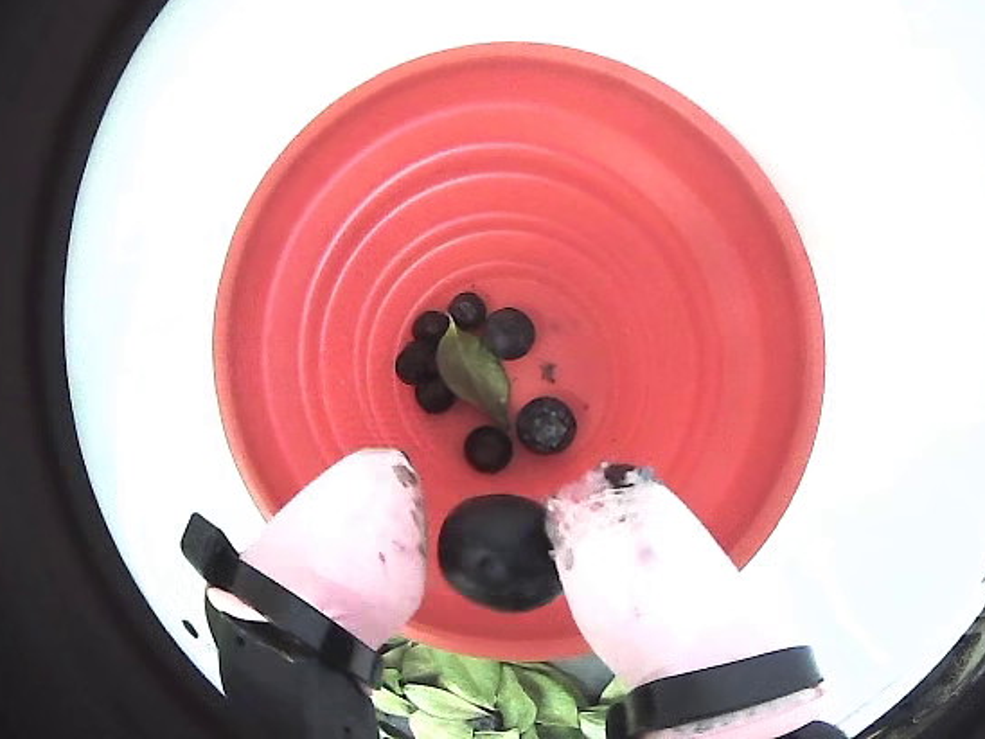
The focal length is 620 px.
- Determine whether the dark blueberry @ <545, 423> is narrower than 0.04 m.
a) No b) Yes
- b
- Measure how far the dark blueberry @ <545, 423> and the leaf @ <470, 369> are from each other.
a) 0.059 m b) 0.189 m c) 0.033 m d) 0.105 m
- c
